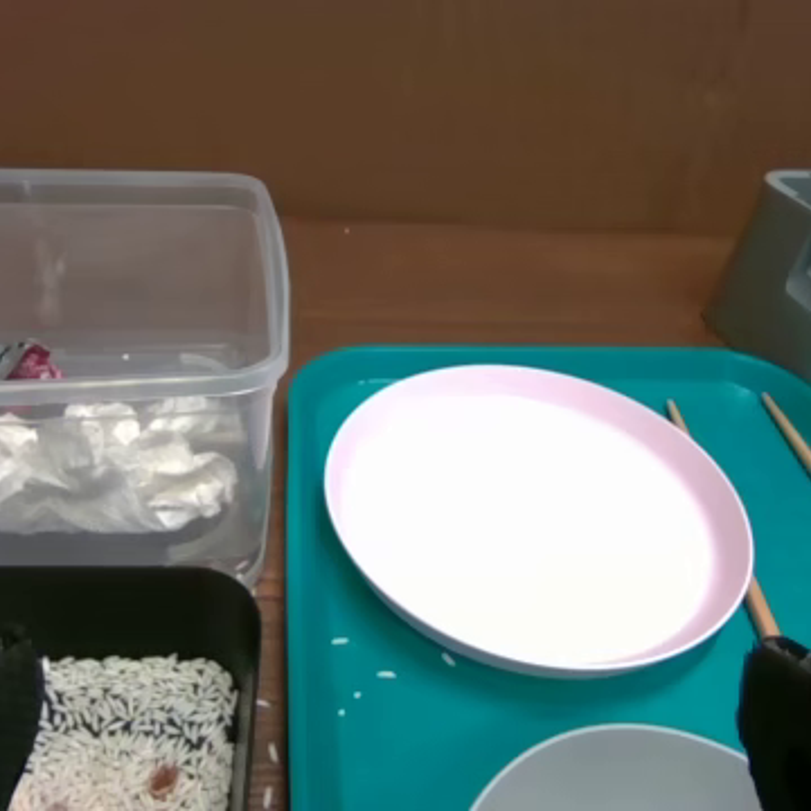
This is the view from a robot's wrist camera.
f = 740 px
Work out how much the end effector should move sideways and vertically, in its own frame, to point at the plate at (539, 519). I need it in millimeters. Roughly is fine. 66 mm to the right; 119 mm down
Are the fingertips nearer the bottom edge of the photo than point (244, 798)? no
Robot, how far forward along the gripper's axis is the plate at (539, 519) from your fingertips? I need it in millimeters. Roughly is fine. ~206 mm
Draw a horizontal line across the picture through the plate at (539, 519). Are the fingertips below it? yes
